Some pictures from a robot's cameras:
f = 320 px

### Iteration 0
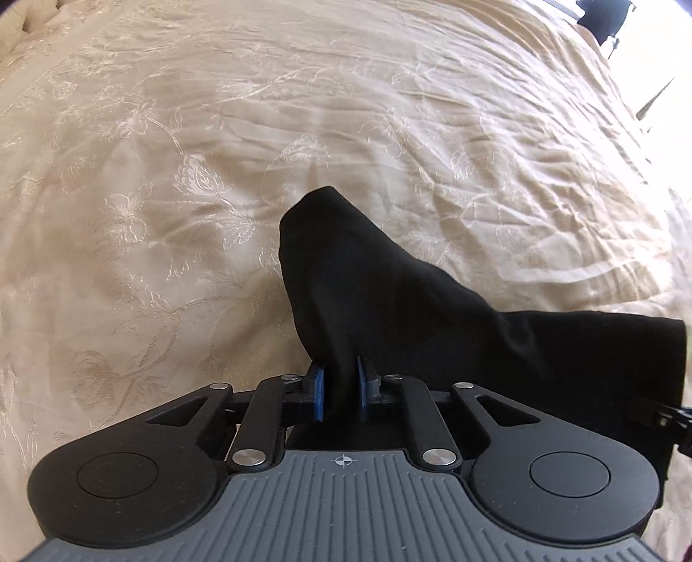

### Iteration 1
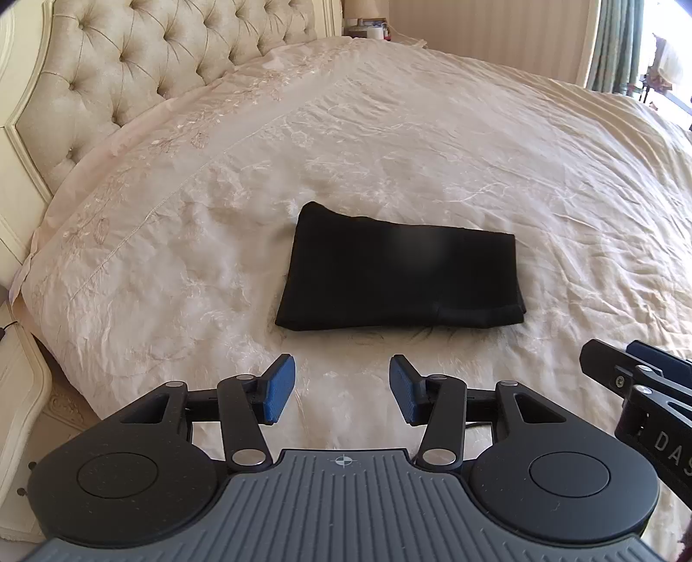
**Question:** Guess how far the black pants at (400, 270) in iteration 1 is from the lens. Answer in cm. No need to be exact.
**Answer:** 41 centimeters, roughly.

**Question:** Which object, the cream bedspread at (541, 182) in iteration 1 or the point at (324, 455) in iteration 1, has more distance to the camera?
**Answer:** Farther: the cream bedspread at (541, 182) in iteration 1

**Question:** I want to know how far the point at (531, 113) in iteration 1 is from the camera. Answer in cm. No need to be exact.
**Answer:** Around 81 centimeters.

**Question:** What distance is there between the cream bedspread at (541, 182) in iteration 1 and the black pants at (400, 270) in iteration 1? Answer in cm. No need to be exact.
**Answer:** roughly 41 centimeters

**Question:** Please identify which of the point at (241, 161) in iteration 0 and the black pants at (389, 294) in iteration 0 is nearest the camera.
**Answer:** It's the black pants at (389, 294) in iteration 0.

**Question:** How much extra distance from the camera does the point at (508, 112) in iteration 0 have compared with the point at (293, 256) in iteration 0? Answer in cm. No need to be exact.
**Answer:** 22 centimeters behind.

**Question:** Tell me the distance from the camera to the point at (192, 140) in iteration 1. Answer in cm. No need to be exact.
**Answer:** Looks like 57 centimeters.

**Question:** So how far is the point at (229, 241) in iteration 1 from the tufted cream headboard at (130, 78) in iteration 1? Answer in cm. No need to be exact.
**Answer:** My estimate is 67 centimeters.

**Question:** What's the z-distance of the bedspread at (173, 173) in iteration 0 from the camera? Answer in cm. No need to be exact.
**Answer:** The depth is 23 centimeters.

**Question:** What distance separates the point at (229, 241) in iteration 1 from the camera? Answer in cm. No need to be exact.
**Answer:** 48 centimeters, roughly.

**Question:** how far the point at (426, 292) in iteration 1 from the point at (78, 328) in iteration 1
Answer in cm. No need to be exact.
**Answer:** Just about 48 centimeters.

